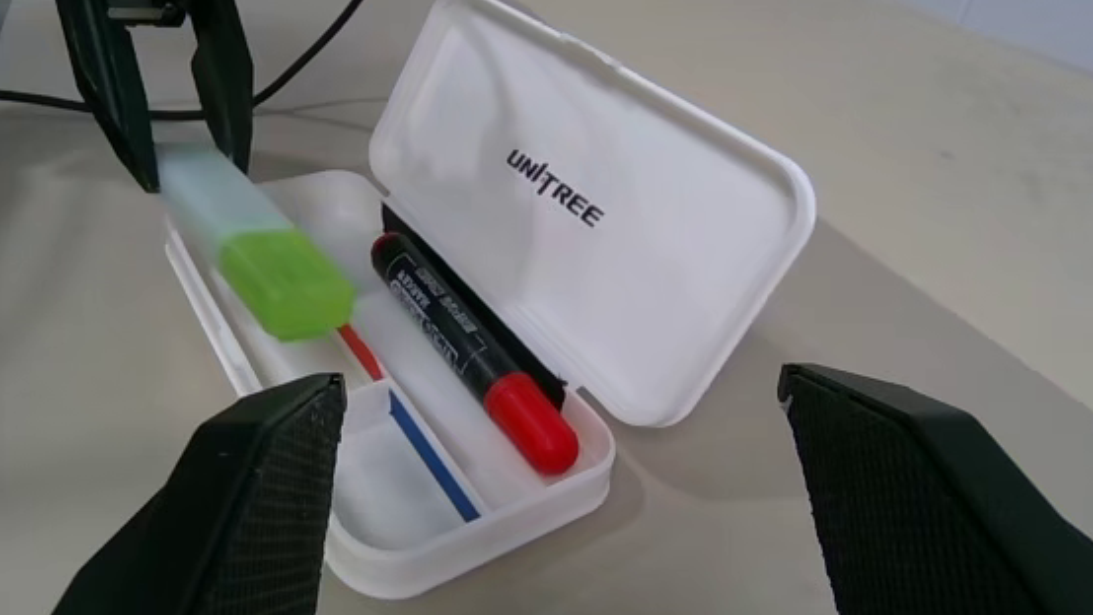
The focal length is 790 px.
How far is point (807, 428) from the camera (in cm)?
9.5
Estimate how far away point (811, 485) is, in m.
0.09
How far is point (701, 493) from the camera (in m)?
0.21
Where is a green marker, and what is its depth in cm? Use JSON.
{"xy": [289, 284], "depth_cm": 21.4}
